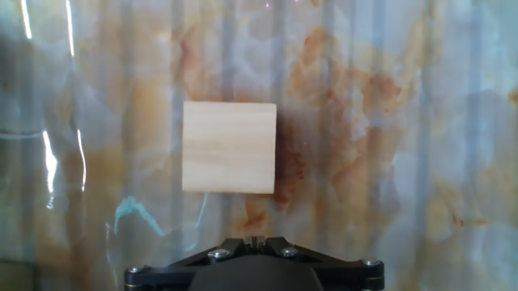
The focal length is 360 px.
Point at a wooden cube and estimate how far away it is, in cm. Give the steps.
Pixel: (229, 128)
Edge pixels: (183, 146), (275, 148)
Size in the image = √((275 - 183)² + (148 - 146)²) = 92 px
Actual size ≈ 5.9 cm
Distance = focal length × actual size / size in the image = 360 × 5.9 / 92 = 23.1 cm
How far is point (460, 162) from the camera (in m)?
0.30
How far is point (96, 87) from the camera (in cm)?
28.9
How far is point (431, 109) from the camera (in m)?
0.30
